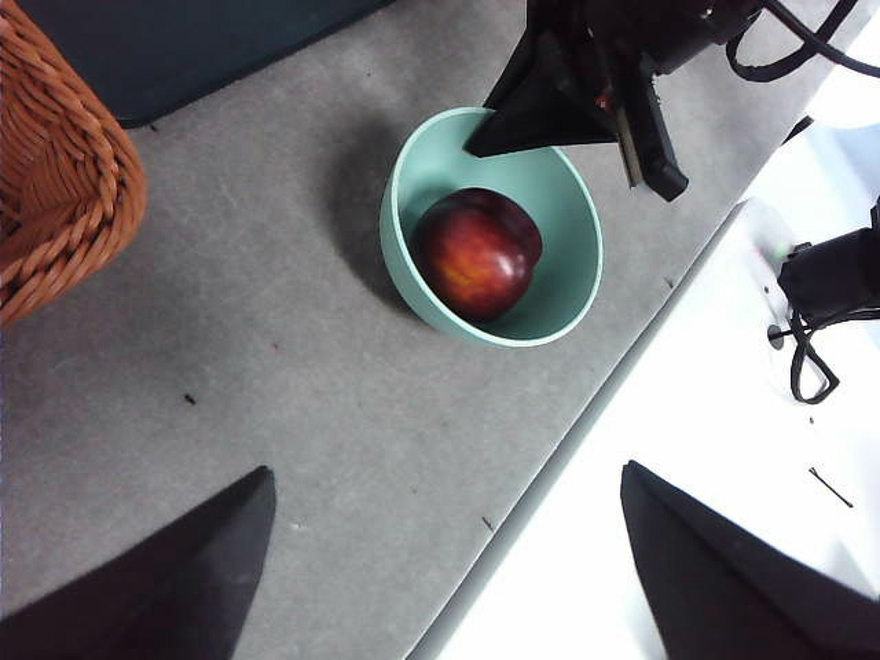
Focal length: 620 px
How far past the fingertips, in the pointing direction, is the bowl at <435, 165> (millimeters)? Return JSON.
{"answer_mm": 232}
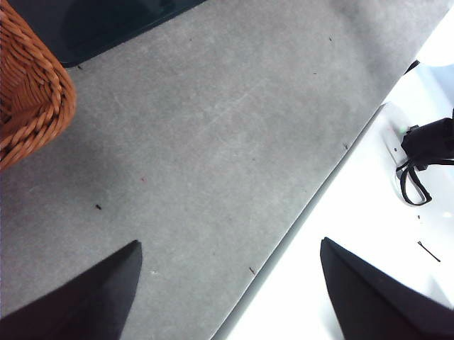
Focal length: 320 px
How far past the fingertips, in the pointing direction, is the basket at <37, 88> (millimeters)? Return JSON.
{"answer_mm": 116}
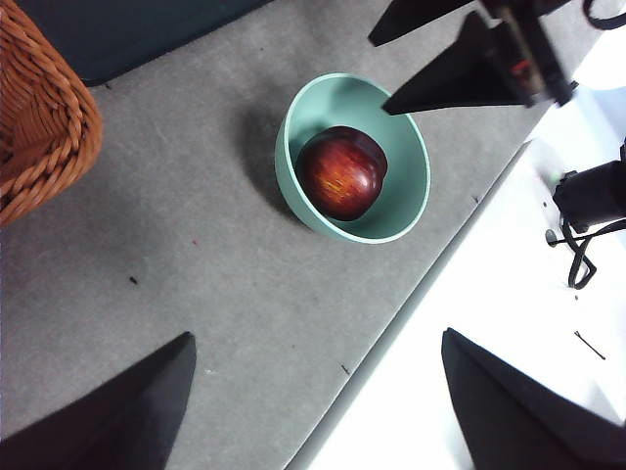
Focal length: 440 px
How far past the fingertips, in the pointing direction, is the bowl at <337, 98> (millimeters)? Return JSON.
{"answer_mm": 240}
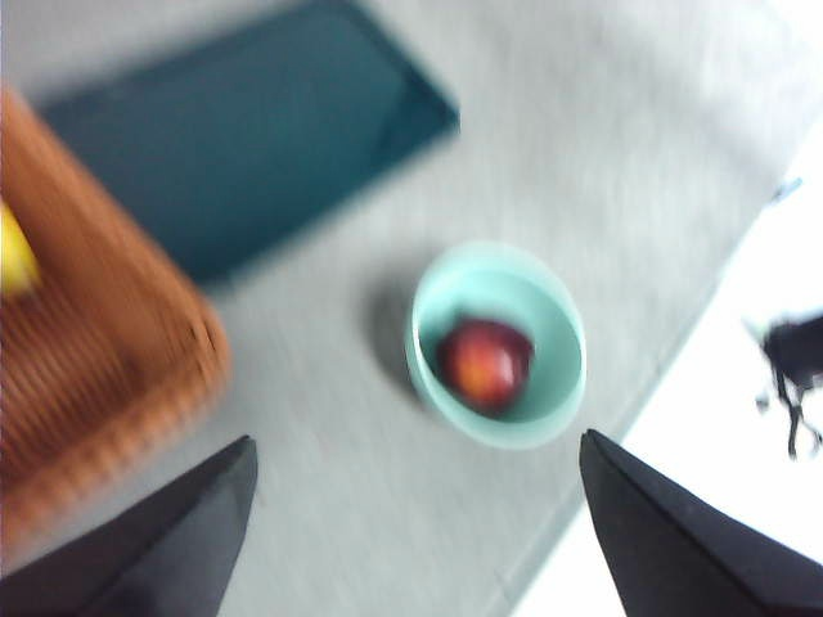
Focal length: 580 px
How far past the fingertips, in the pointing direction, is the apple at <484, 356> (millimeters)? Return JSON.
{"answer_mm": 210}
